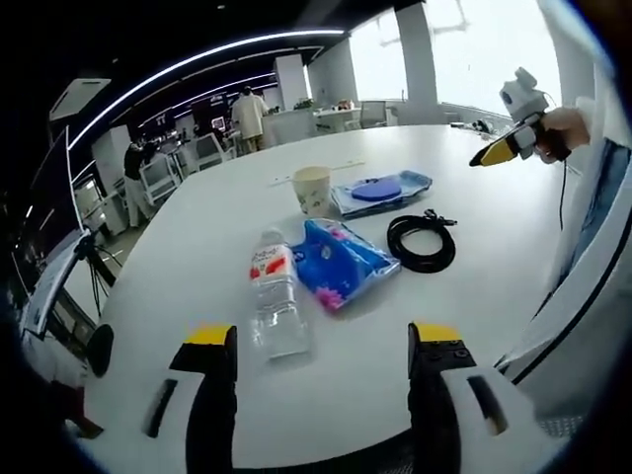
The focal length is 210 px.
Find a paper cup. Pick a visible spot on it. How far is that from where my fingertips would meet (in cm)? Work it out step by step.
Where the fingertips would meet: pixel (318, 315), depth ≈ 12.4 cm
Paper cup: pixel (310, 182), depth ≈ 32.0 cm
Forward = object depth - fingertip depth = 32.0 - 12.4 = 19.6 cm
Right of the fingertips ≈ -1.6 cm
Down from the fingertips ≈ -13.3 cm
Total distance = sqrt(forward^2 + right^2 + down^2) = sqrt(19.6^2 + (-1.6)^2 + (-13.3)^2) = 23.7 cm
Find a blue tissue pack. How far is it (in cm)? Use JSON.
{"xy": [339, 264], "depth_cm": 25.2}
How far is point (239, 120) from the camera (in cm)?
233.3
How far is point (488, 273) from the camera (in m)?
0.21
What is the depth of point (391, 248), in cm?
27.6
